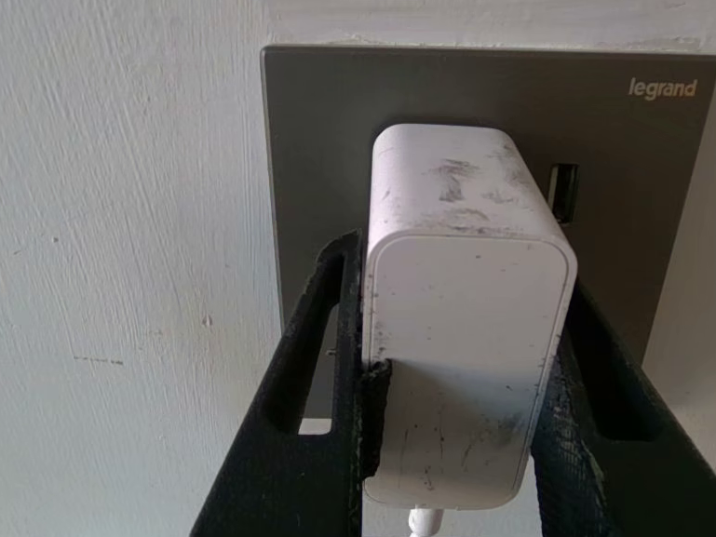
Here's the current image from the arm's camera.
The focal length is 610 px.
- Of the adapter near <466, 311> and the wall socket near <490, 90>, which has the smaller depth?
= adapter
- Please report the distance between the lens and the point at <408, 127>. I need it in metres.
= 0.126
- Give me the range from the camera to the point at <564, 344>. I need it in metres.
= 0.094
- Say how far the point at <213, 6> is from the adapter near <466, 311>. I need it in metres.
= 0.089
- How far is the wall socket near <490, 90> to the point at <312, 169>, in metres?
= 0.041
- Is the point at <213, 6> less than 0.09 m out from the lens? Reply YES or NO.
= NO
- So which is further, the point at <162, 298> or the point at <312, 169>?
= point at <162, 298>
